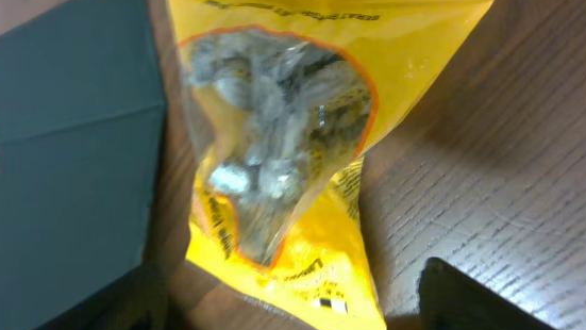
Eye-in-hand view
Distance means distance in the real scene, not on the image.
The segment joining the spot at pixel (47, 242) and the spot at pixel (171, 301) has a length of nine centimetres.
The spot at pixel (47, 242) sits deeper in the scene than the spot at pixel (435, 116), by eight centimetres.
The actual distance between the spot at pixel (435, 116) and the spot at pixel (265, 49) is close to eight centimetres.
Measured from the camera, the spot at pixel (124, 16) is twenty centimetres away.
